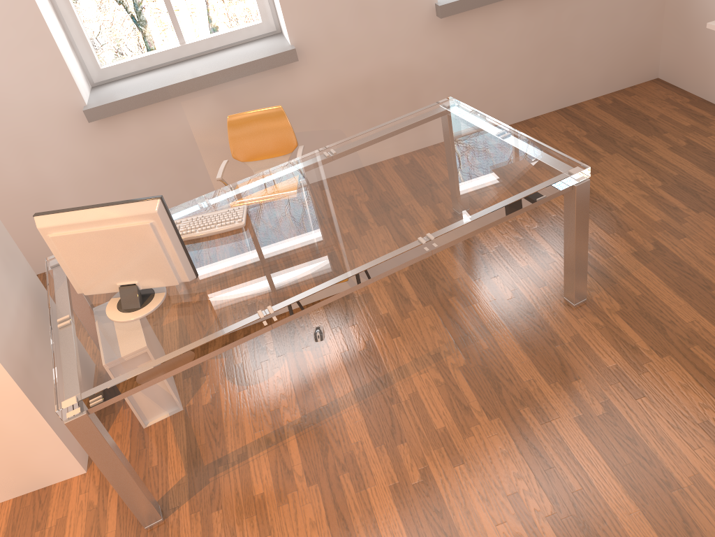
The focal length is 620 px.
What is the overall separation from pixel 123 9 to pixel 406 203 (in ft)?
13.4

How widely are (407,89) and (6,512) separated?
11.0 ft

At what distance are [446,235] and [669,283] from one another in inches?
52.0

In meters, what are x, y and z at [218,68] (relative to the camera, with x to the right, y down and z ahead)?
(-0.85, -1.23, 3.82)

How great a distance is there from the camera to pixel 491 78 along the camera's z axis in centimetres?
438

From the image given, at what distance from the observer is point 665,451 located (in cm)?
233

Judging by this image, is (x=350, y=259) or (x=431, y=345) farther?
(x=431, y=345)

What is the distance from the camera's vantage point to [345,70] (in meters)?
4.07

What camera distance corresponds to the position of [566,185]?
2575mm

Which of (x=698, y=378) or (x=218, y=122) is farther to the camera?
(x=218, y=122)

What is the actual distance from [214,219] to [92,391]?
38.6 inches

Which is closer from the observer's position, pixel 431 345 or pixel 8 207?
pixel 431 345

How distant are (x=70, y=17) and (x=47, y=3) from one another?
0.50 ft

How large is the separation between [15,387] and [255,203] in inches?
49.6

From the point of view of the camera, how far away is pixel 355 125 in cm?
431

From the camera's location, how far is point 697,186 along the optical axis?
3.57 metres

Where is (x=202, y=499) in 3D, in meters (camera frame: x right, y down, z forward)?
(-0.64, 0.96, 2.57)

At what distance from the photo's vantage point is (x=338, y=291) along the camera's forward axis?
2331 mm

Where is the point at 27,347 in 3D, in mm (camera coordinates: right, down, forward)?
(-1409, 336, 2645)

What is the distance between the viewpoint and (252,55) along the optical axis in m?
3.89

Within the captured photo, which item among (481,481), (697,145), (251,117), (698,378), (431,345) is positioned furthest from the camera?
(697,145)

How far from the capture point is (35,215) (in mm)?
2309

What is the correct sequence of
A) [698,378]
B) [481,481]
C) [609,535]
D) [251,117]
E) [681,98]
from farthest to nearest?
1. [681,98]
2. [251,117]
3. [698,378]
4. [481,481]
5. [609,535]
